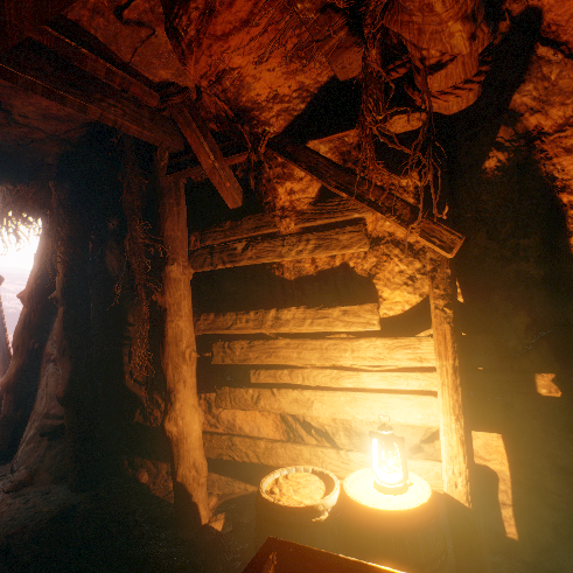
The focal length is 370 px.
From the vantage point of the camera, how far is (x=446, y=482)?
2.84m

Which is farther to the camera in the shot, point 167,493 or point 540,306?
point 167,493

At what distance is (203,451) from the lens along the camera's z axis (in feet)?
13.1

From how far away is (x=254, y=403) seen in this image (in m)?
3.84

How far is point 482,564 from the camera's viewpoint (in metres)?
2.76

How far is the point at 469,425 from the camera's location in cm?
290

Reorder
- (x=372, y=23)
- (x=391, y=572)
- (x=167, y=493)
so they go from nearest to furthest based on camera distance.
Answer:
(x=391, y=572)
(x=372, y=23)
(x=167, y=493)

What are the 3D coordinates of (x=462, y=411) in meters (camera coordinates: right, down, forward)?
(1.27, 0.90, 2.81)

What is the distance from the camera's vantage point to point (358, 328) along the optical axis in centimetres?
336

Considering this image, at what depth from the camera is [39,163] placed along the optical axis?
4251mm

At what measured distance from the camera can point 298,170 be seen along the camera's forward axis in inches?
134

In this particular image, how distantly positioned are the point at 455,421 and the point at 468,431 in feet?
0.42

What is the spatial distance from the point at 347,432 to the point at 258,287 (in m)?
1.77

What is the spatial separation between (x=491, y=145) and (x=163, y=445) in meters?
4.88

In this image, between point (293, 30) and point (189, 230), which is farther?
point (189, 230)

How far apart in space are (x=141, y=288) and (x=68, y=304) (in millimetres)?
1876

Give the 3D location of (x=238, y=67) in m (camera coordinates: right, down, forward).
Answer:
(-0.36, -1.62, 2.71)

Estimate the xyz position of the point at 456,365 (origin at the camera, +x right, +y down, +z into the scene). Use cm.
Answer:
(123, 58, 282)

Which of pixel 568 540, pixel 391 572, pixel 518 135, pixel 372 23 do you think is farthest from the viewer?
pixel 568 540

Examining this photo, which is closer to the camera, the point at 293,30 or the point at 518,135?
the point at 293,30

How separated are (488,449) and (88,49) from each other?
4578 mm

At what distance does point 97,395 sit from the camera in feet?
16.5

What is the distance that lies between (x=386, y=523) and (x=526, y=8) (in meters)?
3.44
